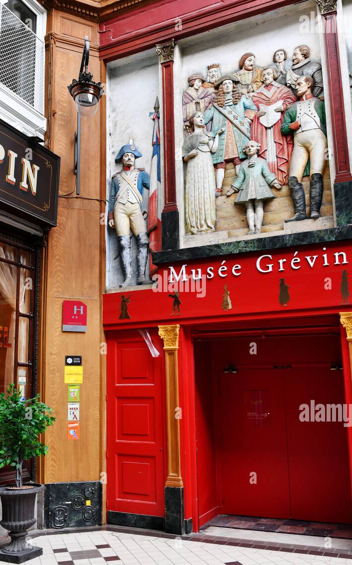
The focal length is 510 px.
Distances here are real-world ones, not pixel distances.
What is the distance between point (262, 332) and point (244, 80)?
10.6 ft

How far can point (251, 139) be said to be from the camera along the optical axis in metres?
6.40

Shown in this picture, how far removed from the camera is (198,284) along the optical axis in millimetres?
6149

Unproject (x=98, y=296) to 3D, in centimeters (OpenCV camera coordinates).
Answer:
(-104, 19, 677)

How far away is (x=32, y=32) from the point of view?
7.01 m

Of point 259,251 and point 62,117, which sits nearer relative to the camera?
point 259,251

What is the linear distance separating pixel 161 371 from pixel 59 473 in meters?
1.76

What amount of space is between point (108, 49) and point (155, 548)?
21.6 ft

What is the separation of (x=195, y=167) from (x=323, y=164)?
5.41 feet

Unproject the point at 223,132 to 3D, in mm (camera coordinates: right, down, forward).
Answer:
(607, -1922, 6604)

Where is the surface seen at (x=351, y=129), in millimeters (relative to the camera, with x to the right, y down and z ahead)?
(1980, -1717, 5776)

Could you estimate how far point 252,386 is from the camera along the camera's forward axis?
22.3ft

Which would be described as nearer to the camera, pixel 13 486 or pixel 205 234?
pixel 13 486

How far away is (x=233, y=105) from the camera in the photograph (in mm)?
6620

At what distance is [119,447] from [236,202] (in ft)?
11.3

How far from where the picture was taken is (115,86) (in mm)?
7607

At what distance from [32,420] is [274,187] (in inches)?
152

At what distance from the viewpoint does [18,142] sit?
19.2 feet

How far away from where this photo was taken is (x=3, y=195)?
5668 mm

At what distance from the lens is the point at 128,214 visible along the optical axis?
7004mm
